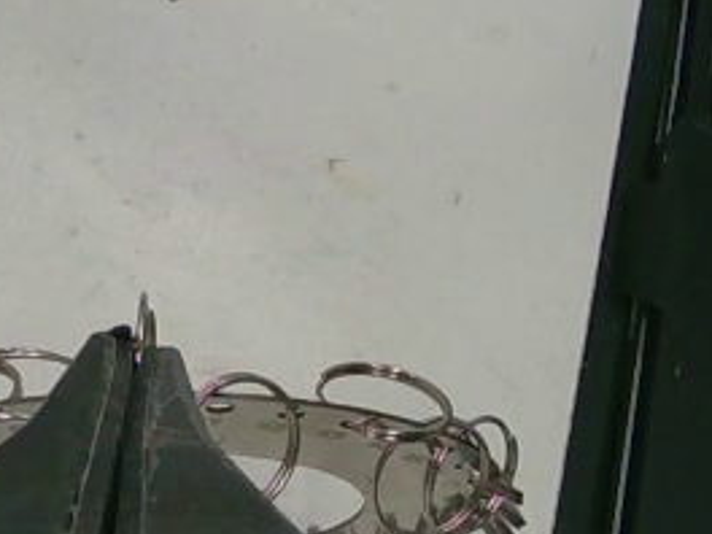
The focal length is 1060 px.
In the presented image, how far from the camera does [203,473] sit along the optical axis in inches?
3.76

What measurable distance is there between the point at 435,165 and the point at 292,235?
67mm

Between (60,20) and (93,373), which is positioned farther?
(60,20)

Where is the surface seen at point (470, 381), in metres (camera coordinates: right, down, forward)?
(0.039, 0.040, 0.390)

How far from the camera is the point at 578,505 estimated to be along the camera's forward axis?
0.378m

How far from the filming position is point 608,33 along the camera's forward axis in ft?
1.567

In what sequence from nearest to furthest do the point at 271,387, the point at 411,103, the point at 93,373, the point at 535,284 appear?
1. the point at 93,373
2. the point at 271,387
3. the point at 535,284
4. the point at 411,103

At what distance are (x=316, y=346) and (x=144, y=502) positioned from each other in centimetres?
30.0

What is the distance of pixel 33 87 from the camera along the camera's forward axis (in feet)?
1.382

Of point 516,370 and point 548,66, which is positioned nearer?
point 516,370

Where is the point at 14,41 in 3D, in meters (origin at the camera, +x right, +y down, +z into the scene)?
(-0.144, -0.096, 0.431)

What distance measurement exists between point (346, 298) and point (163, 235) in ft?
0.238

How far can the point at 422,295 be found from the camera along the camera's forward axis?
403mm

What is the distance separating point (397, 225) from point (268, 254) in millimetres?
52

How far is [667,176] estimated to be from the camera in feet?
1.471

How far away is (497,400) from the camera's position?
0.388 m

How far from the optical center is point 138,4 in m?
0.449

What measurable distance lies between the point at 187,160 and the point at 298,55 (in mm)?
71

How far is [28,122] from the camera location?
0.413 meters

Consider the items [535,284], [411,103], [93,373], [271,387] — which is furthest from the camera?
[411,103]

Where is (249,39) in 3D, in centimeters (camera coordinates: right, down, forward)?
(-4.6, -9.7, 44.9)

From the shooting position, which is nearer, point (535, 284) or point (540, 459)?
point (540, 459)
